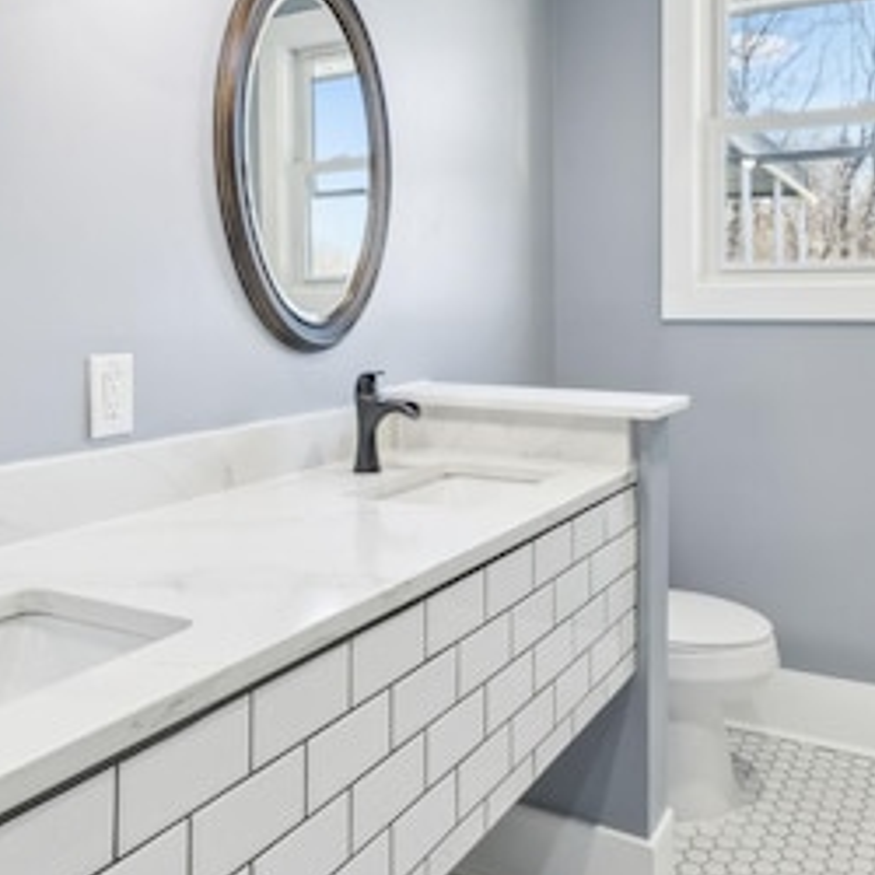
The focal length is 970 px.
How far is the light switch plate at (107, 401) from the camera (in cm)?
152.4
